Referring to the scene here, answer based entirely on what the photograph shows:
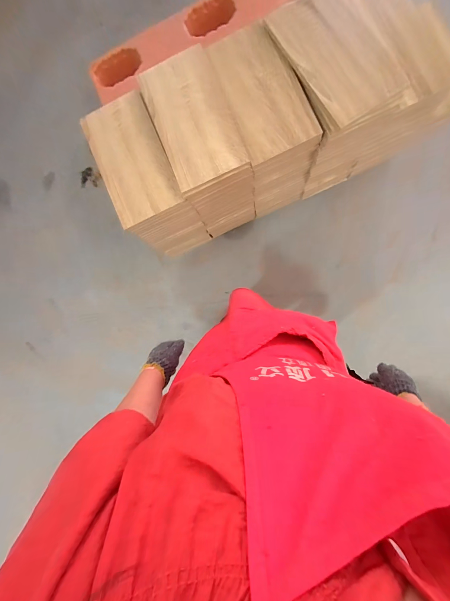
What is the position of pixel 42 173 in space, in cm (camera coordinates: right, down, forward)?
(-91.9, -63.8, 131.9)

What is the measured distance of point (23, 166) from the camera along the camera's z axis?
4.329 ft

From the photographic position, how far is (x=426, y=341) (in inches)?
52.85

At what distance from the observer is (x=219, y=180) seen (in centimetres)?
68.7

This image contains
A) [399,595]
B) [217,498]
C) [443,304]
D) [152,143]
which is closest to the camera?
[399,595]

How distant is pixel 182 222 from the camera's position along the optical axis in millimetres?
846

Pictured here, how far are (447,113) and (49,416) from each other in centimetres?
222.6

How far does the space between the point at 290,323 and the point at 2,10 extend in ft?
6.930

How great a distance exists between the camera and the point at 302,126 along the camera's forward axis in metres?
0.664

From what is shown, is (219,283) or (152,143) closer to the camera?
(152,143)

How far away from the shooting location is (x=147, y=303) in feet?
4.197

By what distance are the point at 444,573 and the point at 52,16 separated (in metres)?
2.081

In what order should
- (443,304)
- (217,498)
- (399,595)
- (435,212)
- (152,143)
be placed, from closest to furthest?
(399,595) → (217,498) → (152,143) → (435,212) → (443,304)

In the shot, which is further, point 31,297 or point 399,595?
point 31,297

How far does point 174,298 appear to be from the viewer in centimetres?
123.2

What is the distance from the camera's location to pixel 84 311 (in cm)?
137.2

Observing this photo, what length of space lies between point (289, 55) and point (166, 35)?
805mm

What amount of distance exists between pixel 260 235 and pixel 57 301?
43.01 inches

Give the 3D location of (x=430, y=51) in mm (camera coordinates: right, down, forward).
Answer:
(576, -694, 734)

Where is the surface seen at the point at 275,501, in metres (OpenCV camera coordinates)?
(0.029, 0.114, 0.149)

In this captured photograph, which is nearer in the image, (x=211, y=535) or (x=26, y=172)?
(x=211, y=535)

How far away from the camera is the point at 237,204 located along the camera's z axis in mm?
884

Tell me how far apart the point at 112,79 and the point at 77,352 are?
51.67 inches
